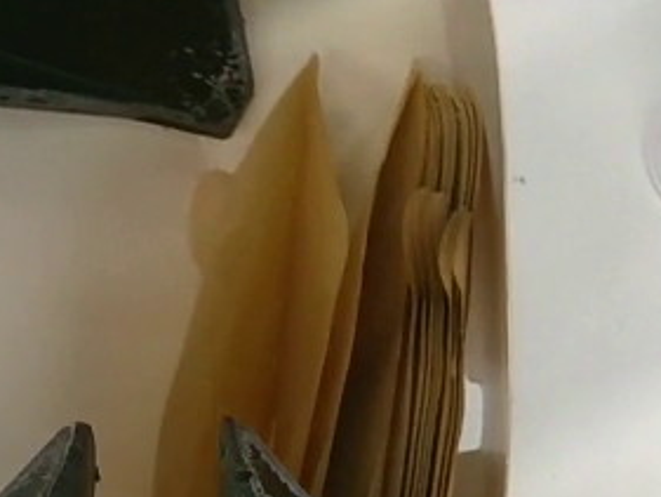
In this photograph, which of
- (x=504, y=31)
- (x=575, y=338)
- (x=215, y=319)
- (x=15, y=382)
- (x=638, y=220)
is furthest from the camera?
(x=504, y=31)

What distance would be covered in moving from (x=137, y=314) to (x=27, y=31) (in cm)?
5.3

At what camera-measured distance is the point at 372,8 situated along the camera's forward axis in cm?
17.5

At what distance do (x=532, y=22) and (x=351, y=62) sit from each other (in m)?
0.357

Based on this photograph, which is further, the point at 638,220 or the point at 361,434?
the point at 638,220

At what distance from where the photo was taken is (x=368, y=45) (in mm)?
177

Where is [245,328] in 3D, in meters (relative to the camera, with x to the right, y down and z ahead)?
(-0.016, 0.015, 0.171)

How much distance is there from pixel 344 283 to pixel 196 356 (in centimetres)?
3.1

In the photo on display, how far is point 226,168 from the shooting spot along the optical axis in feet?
0.594

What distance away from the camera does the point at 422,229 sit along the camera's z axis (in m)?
0.161

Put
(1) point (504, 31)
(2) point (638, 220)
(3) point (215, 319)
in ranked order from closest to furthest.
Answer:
(3) point (215, 319)
(2) point (638, 220)
(1) point (504, 31)

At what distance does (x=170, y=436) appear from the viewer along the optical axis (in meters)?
0.164

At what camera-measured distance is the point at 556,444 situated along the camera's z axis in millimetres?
402

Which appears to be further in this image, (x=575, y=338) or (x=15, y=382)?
(x=575, y=338)

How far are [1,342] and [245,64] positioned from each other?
70 millimetres

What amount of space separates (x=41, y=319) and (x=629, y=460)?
312mm

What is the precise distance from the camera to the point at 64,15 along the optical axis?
14.1 cm

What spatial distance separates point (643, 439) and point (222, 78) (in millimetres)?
297

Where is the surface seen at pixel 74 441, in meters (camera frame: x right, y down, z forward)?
(-0.036, 0.027, 0.125)

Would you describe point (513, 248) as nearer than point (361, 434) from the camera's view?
No

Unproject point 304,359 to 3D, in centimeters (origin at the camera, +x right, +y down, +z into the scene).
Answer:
(-0.5, 2.0, 16.6)

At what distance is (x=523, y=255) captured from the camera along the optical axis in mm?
445

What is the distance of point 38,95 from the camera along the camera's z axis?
142 millimetres
